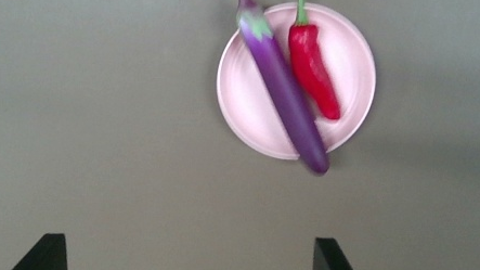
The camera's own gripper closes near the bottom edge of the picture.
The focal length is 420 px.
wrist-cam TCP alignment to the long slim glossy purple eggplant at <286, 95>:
9.5 cm to the right, 4.0 cm up
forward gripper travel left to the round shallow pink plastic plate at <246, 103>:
40.9 cm
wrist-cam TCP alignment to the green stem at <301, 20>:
11.3 cm to the right, 13.3 cm up
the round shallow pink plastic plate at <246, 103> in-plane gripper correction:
5.0 cm to the right, 2.6 cm up
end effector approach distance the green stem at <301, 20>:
36.1 cm
